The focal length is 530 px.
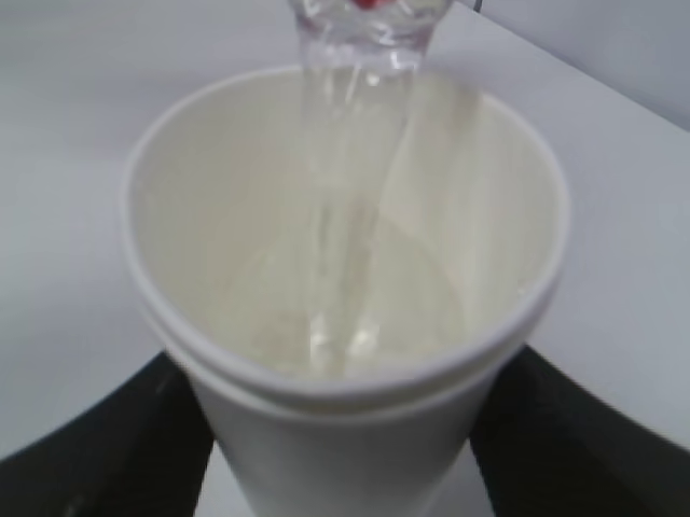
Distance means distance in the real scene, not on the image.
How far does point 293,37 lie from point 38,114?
188 millimetres

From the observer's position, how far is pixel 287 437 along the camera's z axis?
7.2 cm

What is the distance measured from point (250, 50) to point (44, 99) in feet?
0.460

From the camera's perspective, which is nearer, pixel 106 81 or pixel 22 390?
pixel 22 390

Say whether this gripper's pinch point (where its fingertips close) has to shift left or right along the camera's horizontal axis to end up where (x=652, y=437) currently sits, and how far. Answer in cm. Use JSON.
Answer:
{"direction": "right", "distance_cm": 4.4}

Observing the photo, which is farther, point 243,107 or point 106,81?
point 106,81

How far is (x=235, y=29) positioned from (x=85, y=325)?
278 millimetres

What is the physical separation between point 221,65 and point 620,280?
0.282m

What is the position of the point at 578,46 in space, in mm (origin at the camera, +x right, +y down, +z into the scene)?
(174, -145, 401)

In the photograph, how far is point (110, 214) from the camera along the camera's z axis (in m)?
0.254

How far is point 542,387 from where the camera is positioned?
88mm

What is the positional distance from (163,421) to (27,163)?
245 mm

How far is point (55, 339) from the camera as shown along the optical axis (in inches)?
8.00

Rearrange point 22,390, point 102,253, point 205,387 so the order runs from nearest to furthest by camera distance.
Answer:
point 205,387 < point 22,390 < point 102,253

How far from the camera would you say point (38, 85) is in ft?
1.079

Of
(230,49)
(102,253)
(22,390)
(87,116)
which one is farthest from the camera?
(230,49)

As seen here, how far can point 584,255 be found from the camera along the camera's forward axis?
0.261 m

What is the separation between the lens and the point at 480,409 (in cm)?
10.8

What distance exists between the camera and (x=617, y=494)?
60 millimetres

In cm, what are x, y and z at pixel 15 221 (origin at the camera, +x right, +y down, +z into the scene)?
(-15.3, -0.8, 24.6)

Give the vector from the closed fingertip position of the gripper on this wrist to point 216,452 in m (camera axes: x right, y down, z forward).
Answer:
(-0.043, 0.046, 0.056)

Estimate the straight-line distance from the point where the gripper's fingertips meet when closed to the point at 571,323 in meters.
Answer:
0.147

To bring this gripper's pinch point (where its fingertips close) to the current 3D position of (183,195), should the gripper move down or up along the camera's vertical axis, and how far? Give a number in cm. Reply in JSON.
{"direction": "up", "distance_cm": 3.4}

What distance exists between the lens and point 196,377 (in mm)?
97

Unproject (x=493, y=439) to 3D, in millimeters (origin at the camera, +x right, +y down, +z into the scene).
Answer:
(28, 39, 102)

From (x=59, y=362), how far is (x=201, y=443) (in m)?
0.122

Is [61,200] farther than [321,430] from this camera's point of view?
Yes
